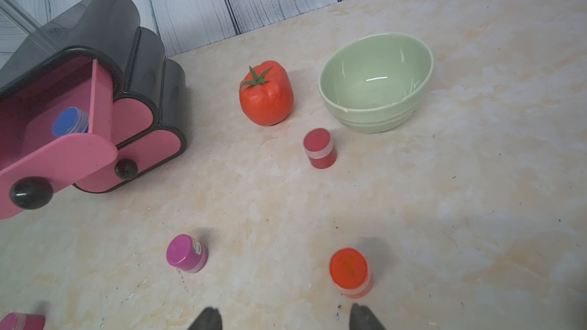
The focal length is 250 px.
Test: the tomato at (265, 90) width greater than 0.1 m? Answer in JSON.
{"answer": false}
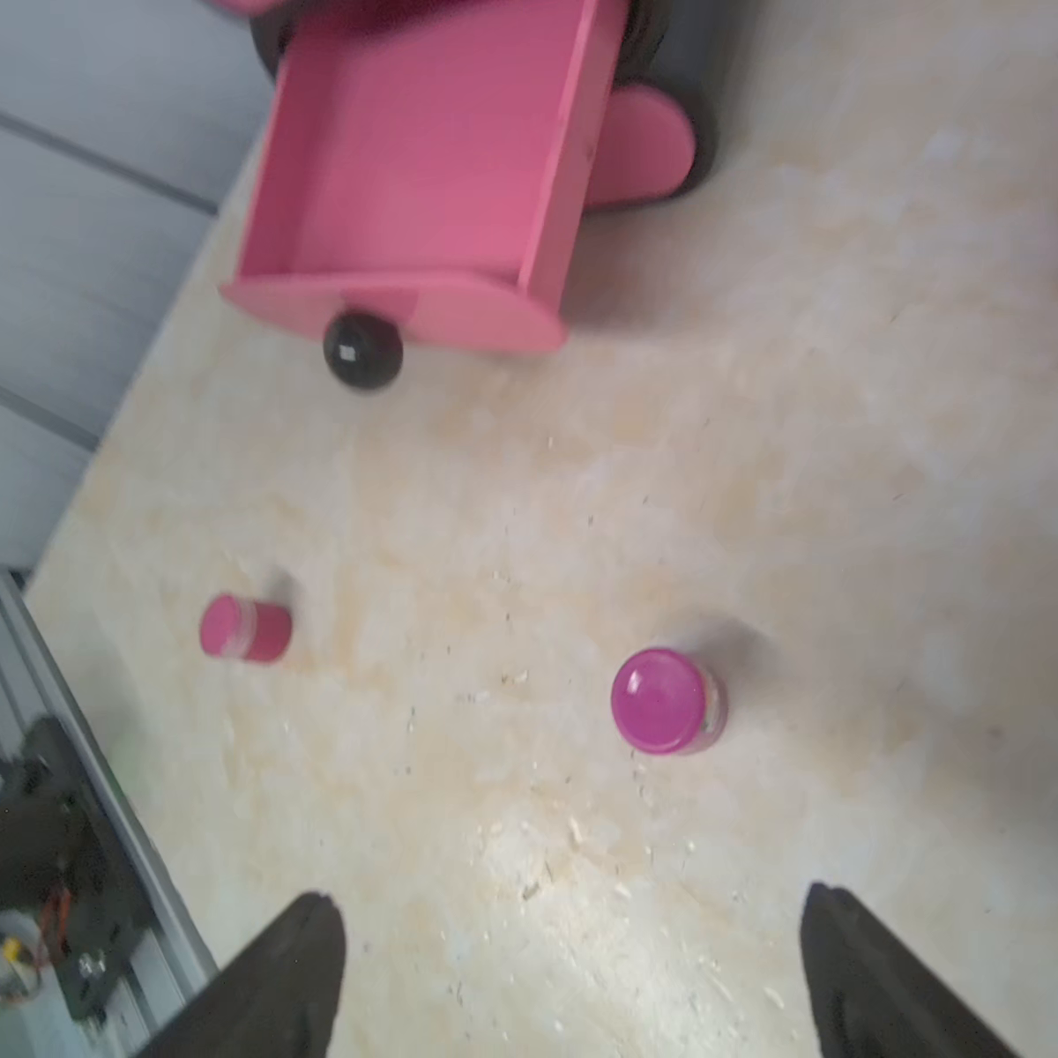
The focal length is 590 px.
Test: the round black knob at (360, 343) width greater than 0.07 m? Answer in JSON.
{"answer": false}
